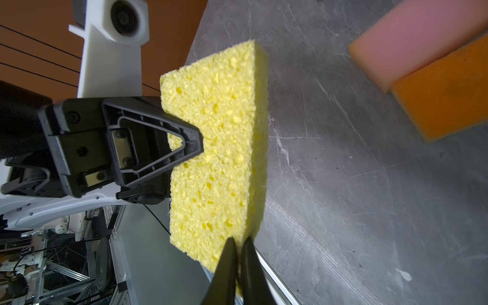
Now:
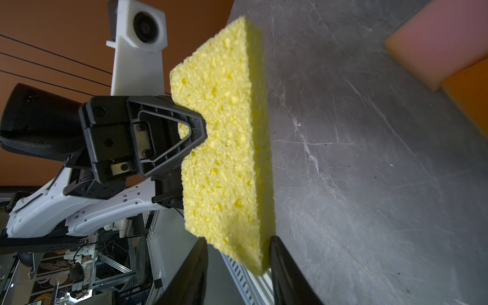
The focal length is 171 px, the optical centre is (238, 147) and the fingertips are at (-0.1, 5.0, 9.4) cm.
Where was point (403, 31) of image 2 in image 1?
[364, 38]
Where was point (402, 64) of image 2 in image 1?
[361, 68]
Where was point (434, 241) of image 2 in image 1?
[381, 221]
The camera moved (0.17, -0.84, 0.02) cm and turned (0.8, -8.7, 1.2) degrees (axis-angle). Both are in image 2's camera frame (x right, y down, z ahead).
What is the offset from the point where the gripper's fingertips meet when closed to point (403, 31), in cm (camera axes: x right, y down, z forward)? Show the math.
Same point in image 1: (364, 38)
Lens distortion: small
With the camera's turn undone = (364, 38) rotated by (-0.8, 8.7, -1.2) degrees = (405, 23)
Shift in y = 23 − 31 = -8 px, too small to triangulate
Estimated depth ≈ 18.7 cm
Right of the camera ≈ 18.2 cm
Down from the camera ≈ -11.9 cm
From the fingertips = (right, down, depth) − fingertips = (18.2, -11.9, 18.7) − (-0.1, 5.0, 9.4) = (18.3, -16.9, 9.3) cm
Would the fingertips close on that exact spot? no
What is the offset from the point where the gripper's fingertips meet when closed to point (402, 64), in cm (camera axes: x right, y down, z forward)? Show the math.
Same point in image 1: (361, 68)
Lens distortion: small
With the camera's turn undone = (361, 68) rotated by (-0.8, 8.7, -1.2) degrees = (402, 57)
Shift in y = 57 − 64 = -7 px, too small to triangulate
Estimated depth ≈ 20.0 cm
Right of the camera ≈ 19.3 cm
Down from the camera ≈ -9.1 cm
From the fingertips = (right, down, depth) − fingertips = (19.3, -9.1, 20.0) − (-0.1, 5.0, 9.4) = (19.4, -14.1, 10.6) cm
Would the fingertips close on that exact spot? no
